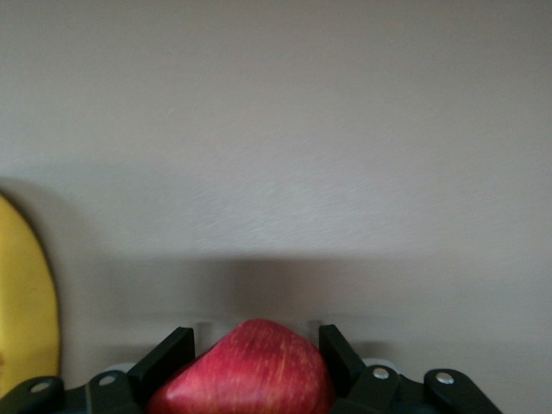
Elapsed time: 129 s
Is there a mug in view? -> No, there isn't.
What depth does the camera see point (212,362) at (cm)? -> around 10.4cm
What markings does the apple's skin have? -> It has fine, pale yellowish streaks and specks.
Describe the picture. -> A red apple sits between the black jaws of a gripper, with part of a yellow banana at the left, against a plain pale surface.
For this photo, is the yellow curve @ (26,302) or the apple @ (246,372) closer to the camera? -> the apple
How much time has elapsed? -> 129 seconds have elapsed.
